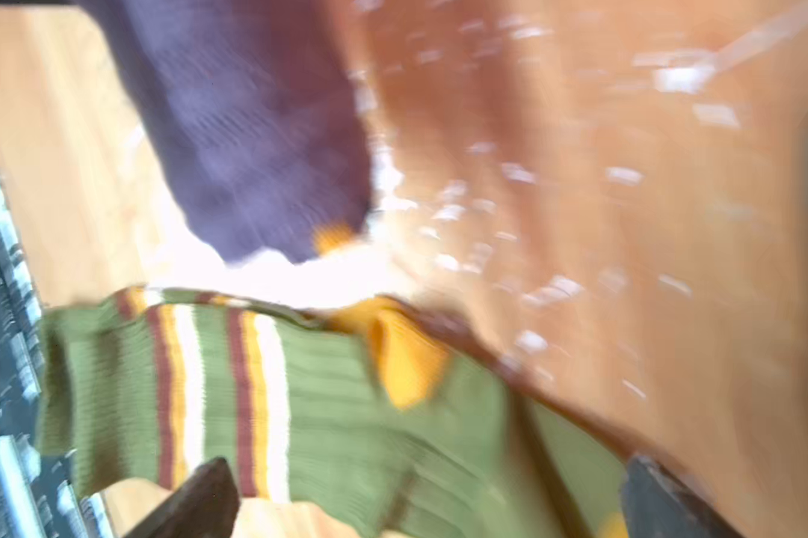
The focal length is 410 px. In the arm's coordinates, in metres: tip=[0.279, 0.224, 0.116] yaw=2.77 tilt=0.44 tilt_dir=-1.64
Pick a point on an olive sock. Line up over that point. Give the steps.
Olive sock: pixel (334, 408)
Spot straight below the gripper: (453, 356)
Error right in the picture ≈ -0.058 m
Error up in the picture ≈ -0.028 m
Picture right, in the arm's axes = (cos(yaw), sin(yaw)) = (cos(2.77), sin(2.77)) = (-0.932, 0.363)
Picture up, in the arm's axes = (-sin(yaw), cos(yaw)) = (-0.363, -0.932)
Move = error right · picture right + error up · picture up = -0.058 · (-0.932, 0.363) + (-0.028) · (-0.363, -0.932) = (0.064, 0.005) m
Goal = tip + move = (0.279, 0.224) + (0.064, 0.005) = (0.343, 0.229) m
Distance to move = √(0.064² + 0.005²) = 0.064 m
Lined up to begin with (within 0.02 m)? 0.064 ≥ 0.02, so no
